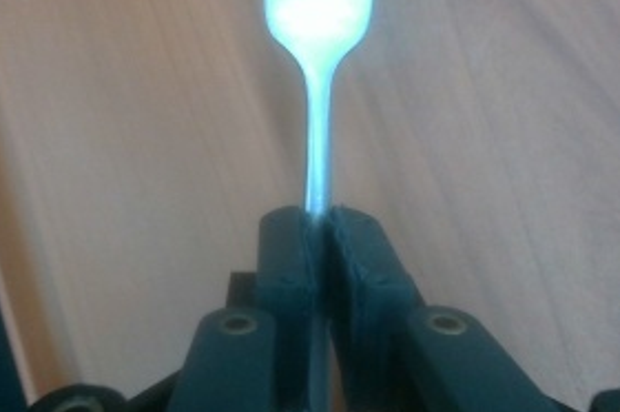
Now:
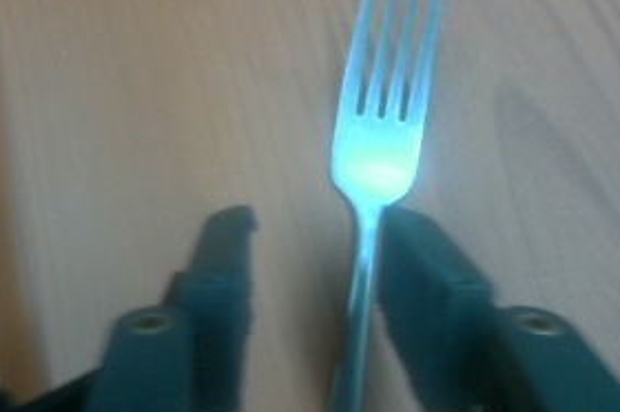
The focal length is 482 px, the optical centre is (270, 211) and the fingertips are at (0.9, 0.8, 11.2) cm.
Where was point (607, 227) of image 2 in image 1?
[571, 79]
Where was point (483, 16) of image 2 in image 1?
out of view
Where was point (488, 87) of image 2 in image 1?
out of view
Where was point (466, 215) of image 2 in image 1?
[419, 90]
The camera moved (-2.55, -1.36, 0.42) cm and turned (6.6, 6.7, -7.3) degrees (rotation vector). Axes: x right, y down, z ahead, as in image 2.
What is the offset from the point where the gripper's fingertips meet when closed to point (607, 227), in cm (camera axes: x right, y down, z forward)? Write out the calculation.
In image 1: (571, 79)
Lens distortion: small
Without the rotation = (571, 79) rotated by (-6.6, -6.7, 7.3) degrees = (502, 176)
Shift in x = 502 − 607 = -105 px
Pixels from centre = 502 − 270 = 232 px
Depth = (focal length × move right − pixels from centre × move ahead) ÷ shift = (482 × (-2.55) − 232 × 0.42) ÷ (-105) = (-1229.1 − 97.44) ÷ (-105) = -1326.54 ÷ (-105) = 12.6 cm
Right of the camera = (x − centre x) × depth ÷ focal length = (607 − 270) × 12.6 ÷ 482 = 8.8 cm
Down from the camera = (y − centre y) × depth ÷ focal length = (227 − 211) × 12.6 ÷ 482 = 0.4 cm
From the fingertips = (right, down, depth) − fingertips = (8.8, 0.4, 12.6) − (0.9, 0.8, 11.2) = (7.9, -0.4, 1.4) cm
Between the fingers? no
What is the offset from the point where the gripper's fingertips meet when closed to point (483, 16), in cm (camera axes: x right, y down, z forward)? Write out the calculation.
In image 1: out of view, so can't triangulate
Depth ≈ 14.0 cm
Right of the camera = (x − centre x) × depth ÷ focal length = (483 − 270) × 14.0 ÷ 482 = 6.2 cm
Down from the camera = (y − centre y) × depth ÷ focal length = (16 − 211) × 14.0 ÷ 482 = -5.7 cm
From the fingertips = (right, down, depth) − fingertips = (6.2, -5.7, 14.0) − (0.9, 0.8, 11.2) = (5.3, -6.5, 2.8) cm
Between the fingers? no
